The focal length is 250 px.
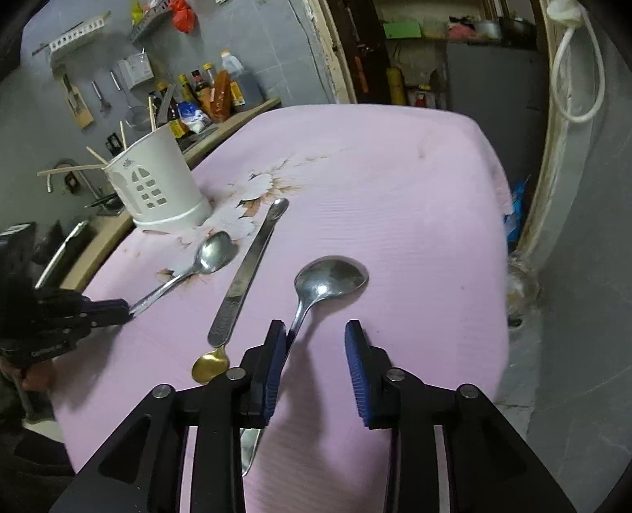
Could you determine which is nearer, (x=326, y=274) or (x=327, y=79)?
(x=326, y=274)

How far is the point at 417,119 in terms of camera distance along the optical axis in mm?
314

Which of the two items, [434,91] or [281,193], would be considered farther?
[434,91]

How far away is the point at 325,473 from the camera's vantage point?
0.09 m

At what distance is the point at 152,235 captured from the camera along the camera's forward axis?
30.5 cm

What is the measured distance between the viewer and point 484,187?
0.19 meters

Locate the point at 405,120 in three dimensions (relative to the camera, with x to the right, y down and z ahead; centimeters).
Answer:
(13.5, -20.5, 31.8)

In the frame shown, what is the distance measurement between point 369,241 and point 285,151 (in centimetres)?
22.6

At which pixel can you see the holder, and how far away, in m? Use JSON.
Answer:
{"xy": [160, 187], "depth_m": 0.239}

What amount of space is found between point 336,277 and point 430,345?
0.226ft

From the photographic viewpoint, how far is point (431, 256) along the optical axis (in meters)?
0.15

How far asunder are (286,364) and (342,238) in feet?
0.33

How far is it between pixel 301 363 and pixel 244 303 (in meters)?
0.07

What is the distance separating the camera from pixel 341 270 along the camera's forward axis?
0.507ft

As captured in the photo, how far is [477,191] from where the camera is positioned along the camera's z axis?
182 mm

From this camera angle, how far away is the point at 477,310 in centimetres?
11.7

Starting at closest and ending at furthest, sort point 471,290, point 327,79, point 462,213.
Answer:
point 471,290, point 462,213, point 327,79

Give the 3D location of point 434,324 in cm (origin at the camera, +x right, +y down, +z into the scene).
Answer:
(6.4, 3.6, 12.0)
